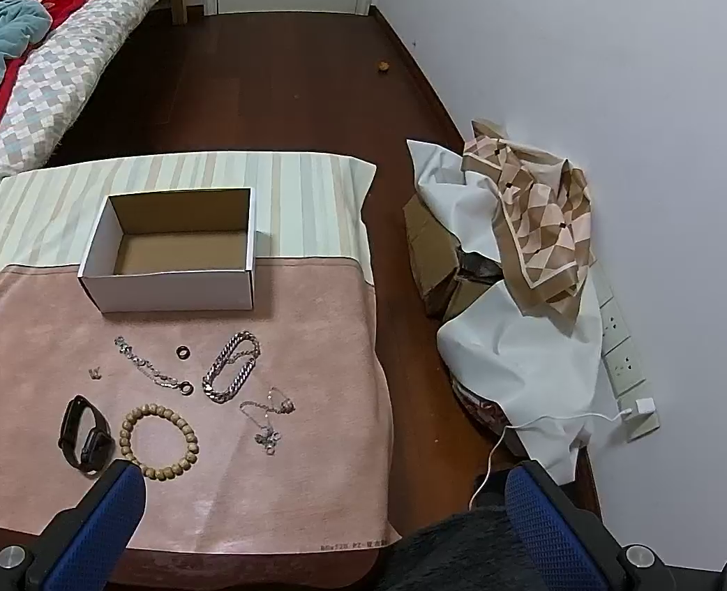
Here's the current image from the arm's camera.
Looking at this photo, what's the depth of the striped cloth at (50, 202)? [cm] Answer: 48.1cm.
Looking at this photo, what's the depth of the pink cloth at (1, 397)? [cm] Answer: 32.6cm.
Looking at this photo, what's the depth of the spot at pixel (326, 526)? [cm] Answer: 33.2cm.
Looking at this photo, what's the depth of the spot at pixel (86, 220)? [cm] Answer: 47.0cm.
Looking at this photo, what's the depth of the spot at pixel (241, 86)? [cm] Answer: 145.4cm.
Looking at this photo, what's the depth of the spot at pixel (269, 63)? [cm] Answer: 159.0cm.
